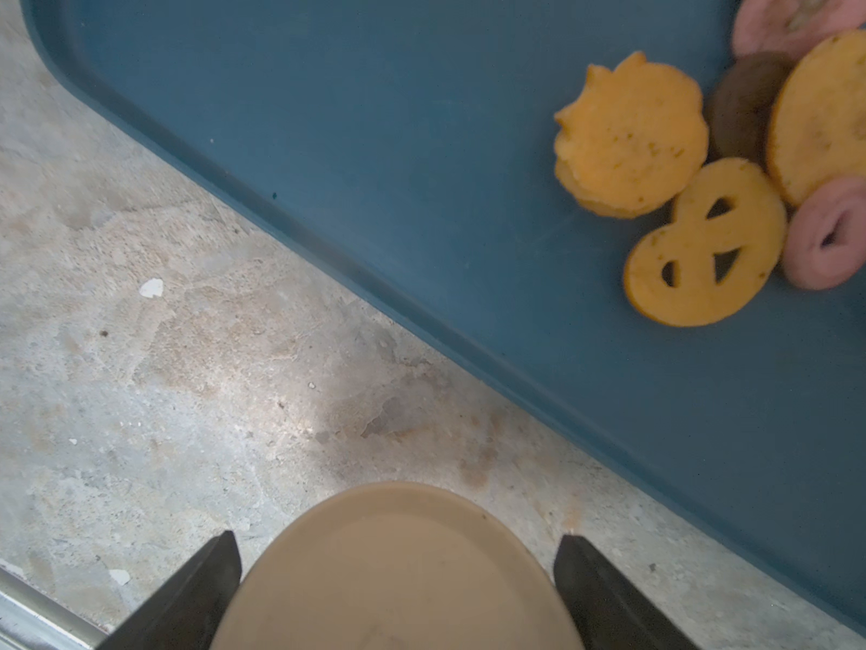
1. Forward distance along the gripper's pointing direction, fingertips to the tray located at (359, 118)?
Still 8.0 cm.
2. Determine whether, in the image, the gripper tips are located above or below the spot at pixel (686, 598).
In the image, the gripper tips are above the spot at pixel (686, 598).
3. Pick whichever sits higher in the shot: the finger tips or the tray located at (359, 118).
In the shot, the tray located at (359, 118) appears higher than the finger tips.
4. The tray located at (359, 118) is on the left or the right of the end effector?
Left, no doubt.
